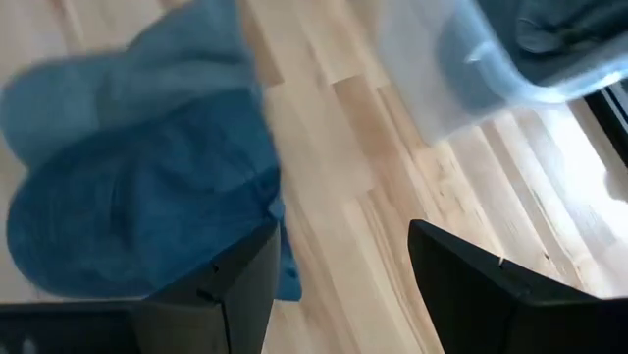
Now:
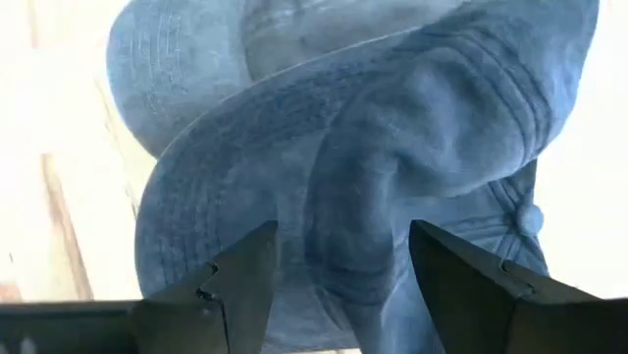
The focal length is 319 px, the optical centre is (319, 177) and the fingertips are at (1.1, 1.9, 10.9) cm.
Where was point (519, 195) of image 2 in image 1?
[270, 195]
